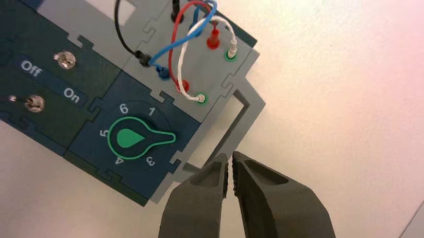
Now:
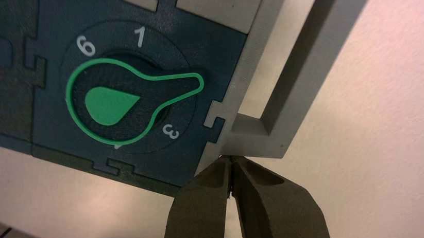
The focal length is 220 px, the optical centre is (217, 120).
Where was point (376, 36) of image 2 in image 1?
[291, 97]
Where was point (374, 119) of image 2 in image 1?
[300, 149]
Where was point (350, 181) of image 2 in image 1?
hidden
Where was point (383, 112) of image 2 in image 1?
[305, 145]
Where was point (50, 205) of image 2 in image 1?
[51, 229]
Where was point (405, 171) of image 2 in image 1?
[329, 188]
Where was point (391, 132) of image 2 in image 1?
[313, 158]
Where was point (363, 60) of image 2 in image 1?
[286, 111]
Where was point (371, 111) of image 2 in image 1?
[297, 144]
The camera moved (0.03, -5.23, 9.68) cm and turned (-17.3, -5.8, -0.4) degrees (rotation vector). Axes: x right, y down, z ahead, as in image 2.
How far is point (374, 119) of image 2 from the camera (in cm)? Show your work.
Same point in image 1: (300, 149)
Lens distortion: small
Corrected for the turn = (300, 149) rotated by (17.3, 5.8, 0.4) degrees = (327, 82)
Parallax in x = 327 − 374 = -47 px
Pixels from centre = 327 − 217 = 110 px
Depth = (focal length × move right − pixels from centre × move ahead) / parallax = (220 × 0.03 − 110 × 9.68) / (-47) = (6.6 − 1064.8) / (-47) = -1058.2 / (-47) = 22.5 cm
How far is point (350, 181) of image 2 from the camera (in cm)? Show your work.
Same point in image 1: hidden, so can't triangulate
Depth by eye ≈ 24.6 cm
